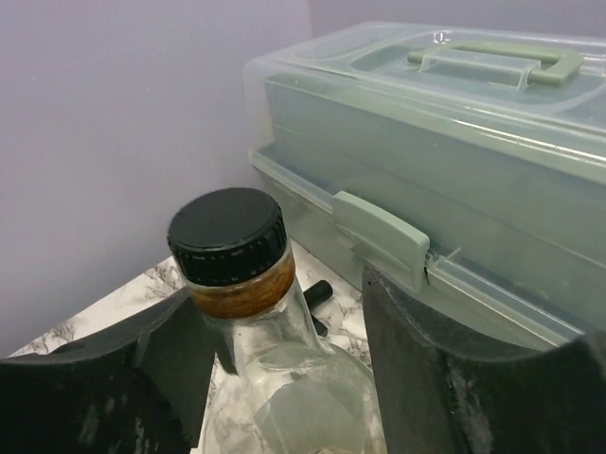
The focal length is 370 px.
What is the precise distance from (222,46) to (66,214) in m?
0.28

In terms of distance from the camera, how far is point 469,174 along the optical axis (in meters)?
0.22

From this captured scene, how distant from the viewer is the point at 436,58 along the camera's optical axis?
290mm

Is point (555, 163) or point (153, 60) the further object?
point (153, 60)

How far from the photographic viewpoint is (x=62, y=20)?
0.35 meters

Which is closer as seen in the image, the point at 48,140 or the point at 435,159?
the point at 435,159

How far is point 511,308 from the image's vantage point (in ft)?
0.73

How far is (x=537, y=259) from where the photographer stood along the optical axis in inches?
8.43

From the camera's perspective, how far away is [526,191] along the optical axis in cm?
19.9

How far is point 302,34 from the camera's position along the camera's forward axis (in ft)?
1.81

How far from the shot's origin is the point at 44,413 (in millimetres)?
52

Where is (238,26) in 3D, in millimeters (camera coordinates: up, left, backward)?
(262, 87, -475)

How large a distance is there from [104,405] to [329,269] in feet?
1.21

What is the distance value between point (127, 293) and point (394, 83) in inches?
14.68

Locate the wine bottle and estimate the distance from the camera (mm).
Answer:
[252,312], 93 mm

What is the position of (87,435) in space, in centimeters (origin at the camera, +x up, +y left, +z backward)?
(-3.4, 3.6, -6.1)

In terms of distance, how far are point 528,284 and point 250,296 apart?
203mm
